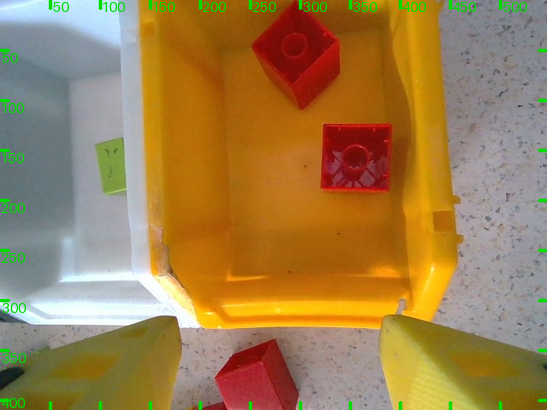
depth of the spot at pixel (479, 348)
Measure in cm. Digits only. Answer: 7.0
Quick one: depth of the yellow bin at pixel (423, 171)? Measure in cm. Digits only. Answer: 12.2
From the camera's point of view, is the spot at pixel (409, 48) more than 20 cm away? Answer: No
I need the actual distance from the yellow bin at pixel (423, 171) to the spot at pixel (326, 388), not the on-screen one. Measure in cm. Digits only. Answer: 15.2
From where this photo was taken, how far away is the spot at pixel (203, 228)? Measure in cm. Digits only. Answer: 17.4
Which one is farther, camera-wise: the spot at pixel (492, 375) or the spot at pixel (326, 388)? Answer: spot at pixel (326, 388)
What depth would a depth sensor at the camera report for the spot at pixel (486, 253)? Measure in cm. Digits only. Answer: 18.6
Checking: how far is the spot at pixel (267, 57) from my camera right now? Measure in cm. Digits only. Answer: 16.9
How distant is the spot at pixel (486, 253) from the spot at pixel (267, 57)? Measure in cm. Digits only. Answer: 16.0
